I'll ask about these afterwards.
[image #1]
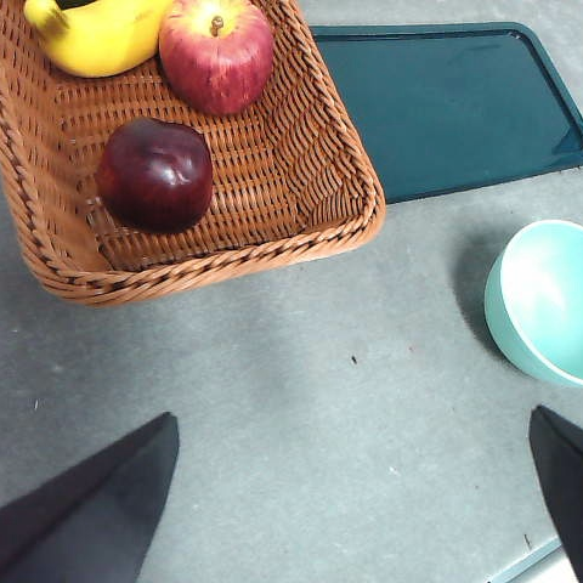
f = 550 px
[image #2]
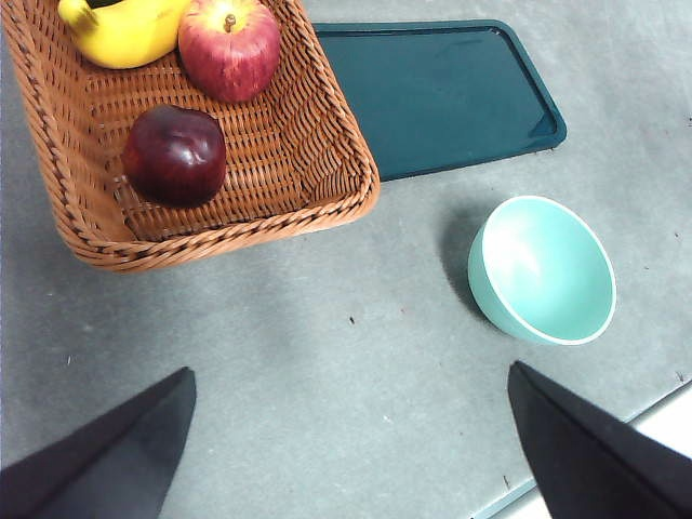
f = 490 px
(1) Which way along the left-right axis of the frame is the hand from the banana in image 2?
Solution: right
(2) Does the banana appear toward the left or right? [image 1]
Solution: left
